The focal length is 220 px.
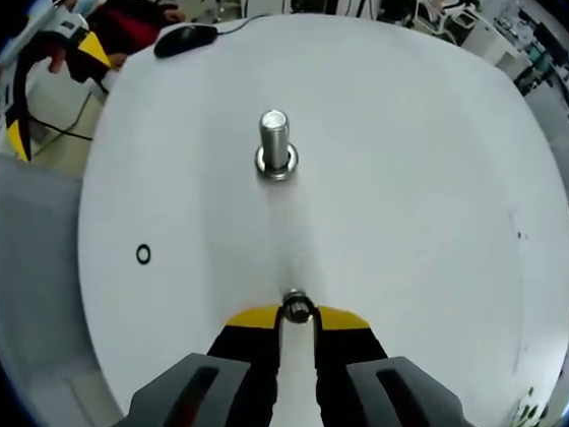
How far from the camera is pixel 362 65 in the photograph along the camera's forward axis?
0.764 feet

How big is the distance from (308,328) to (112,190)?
0.242 m

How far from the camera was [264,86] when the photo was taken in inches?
8.50

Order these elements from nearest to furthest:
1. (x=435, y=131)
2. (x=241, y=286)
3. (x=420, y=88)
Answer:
(x=241, y=286) → (x=435, y=131) → (x=420, y=88)

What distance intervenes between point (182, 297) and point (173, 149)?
0.143m

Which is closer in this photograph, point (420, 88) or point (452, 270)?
point (452, 270)

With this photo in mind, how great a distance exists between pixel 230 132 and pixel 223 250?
0.114 metres

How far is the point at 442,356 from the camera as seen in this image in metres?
0.139

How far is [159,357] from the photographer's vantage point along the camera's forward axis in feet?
0.463

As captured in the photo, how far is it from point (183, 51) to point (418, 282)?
16.98 inches

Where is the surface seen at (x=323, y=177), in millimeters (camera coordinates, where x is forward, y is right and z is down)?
(186, 34, -32)

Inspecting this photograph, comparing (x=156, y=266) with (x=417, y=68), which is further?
(x=417, y=68)

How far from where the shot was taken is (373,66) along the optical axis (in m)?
0.234

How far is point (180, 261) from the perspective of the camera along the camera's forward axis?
0.543ft

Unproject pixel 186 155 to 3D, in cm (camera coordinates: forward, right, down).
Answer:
(19.2, -9.7, -5.7)

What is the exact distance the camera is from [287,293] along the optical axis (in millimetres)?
160

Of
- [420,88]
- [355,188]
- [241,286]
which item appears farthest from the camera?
[420,88]

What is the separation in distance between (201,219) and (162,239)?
0.141 feet

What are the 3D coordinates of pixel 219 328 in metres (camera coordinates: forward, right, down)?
(0.152, -0.053, 0.093)

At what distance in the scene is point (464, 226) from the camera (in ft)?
0.574

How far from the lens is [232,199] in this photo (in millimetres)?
180

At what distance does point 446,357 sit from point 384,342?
0.301ft
